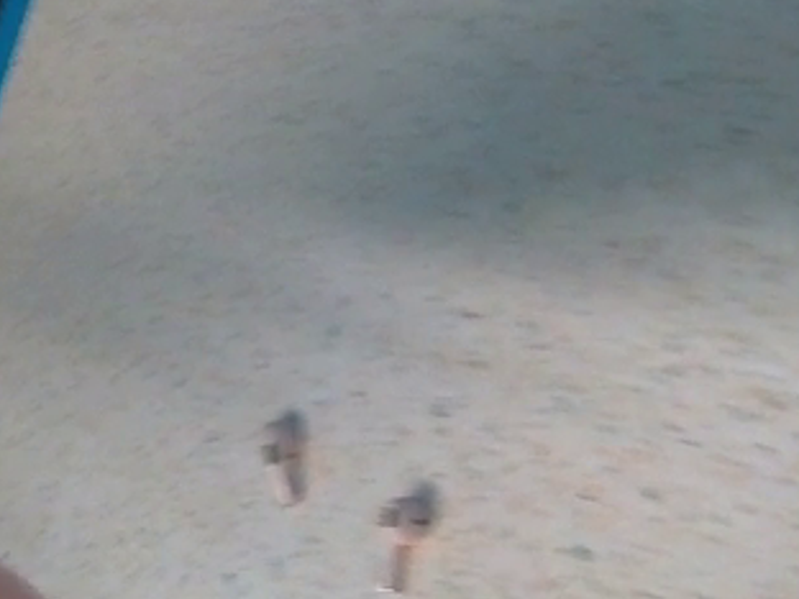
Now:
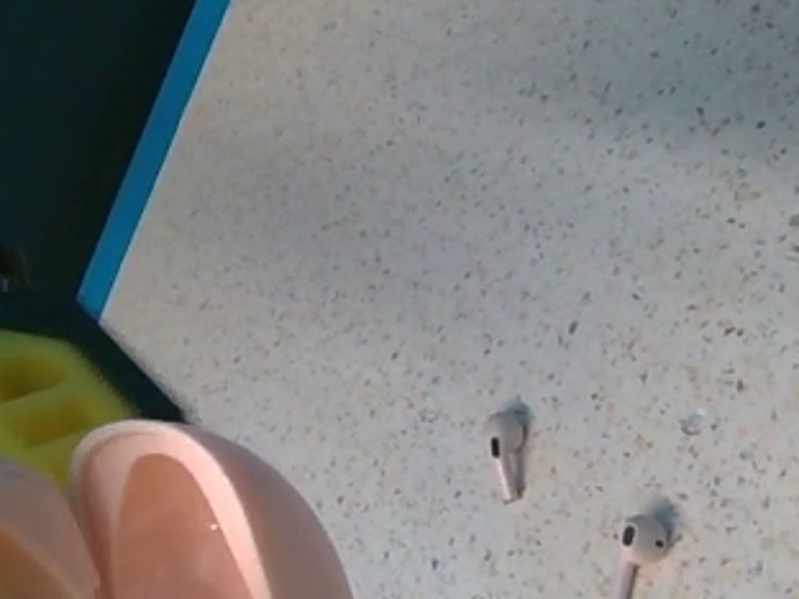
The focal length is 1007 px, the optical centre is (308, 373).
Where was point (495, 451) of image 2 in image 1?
[273, 459]
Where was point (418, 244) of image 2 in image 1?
[194, 273]
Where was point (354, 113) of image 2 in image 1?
[130, 156]
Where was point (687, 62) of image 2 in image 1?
[412, 77]
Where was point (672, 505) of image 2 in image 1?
[430, 485]
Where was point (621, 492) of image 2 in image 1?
[386, 480]
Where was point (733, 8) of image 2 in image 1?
[446, 25]
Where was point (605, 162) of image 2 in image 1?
[351, 175]
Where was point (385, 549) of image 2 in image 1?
[183, 572]
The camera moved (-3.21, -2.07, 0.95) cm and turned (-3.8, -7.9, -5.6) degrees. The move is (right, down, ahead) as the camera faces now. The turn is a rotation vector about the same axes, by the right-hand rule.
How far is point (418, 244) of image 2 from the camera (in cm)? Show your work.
Same point in image 1: (194, 273)
Lens distortion: small
Corrected for the turn = (194, 273) rotated by (3.8, 7.9, 5.6) degrees = (346, 202)
Parallax in x = 346 − 418 = -72 px
Pixels from centre = 346 − 308 = 38 px
Depth = (focal length × move right − pixels from centre × move ahead) / parallax = (1007 × (-3.21) − 38 × 0.95) / (-72) = (-3232.47 − 36.1) / (-72) = -3268.57 / (-72) = 45.4 cm
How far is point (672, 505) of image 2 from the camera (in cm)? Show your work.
Same point in image 1: (430, 485)
Lens distortion: small
Corrected for the turn = (430, 485) rotated by (3.8, 7.9, 5.6) degrees = (564, 438)
Parallax in x = 564 − 672 = -108 px
Pixels from centre = 564 − 308 = 256 px
Depth = (focal length × move right − pixels from centre × move ahead) / parallax = (1007 × (-3.21) − 256 × 0.95) / (-108) = (-3232.47 − 243.2) / (-108) = -3475.67 / (-108) = 32.2 cm
